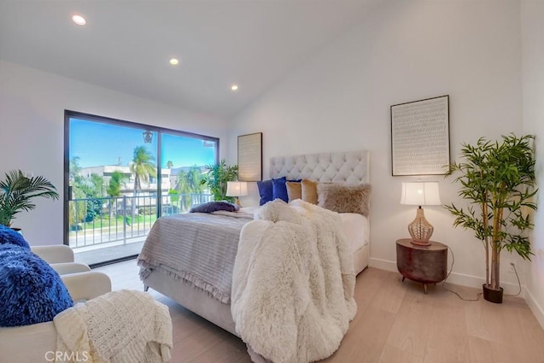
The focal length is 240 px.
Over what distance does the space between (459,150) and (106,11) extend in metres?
4.10

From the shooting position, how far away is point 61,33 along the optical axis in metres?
2.52

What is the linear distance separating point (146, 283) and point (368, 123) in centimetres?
333

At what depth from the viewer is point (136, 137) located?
13.1 feet

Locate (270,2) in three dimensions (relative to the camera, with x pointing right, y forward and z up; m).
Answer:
(-0.02, 2.76, 2.09)

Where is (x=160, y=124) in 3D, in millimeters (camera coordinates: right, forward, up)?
(-1937, 4086, 992)

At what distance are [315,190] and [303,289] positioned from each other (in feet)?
6.62

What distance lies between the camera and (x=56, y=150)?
120 inches

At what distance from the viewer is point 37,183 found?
2595 millimetres

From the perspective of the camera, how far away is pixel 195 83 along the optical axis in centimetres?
380

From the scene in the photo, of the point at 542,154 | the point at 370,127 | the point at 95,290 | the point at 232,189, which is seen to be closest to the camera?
the point at 95,290

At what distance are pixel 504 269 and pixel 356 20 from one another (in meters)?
3.54

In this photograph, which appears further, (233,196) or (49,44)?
(233,196)

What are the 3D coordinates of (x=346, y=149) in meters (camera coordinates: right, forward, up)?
(1.10, 3.49, 0.47)

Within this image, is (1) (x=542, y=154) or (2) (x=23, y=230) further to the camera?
(2) (x=23, y=230)

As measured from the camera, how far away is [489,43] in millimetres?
2535

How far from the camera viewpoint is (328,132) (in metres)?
3.68

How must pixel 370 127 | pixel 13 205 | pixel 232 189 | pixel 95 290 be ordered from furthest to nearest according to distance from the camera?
pixel 232 189, pixel 370 127, pixel 13 205, pixel 95 290

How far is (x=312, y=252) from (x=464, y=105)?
8.38ft

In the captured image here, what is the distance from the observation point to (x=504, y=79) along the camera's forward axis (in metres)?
2.46

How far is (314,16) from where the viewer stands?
3.08 metres

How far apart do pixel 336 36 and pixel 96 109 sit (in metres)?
3.65

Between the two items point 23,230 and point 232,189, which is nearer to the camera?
point 23,230
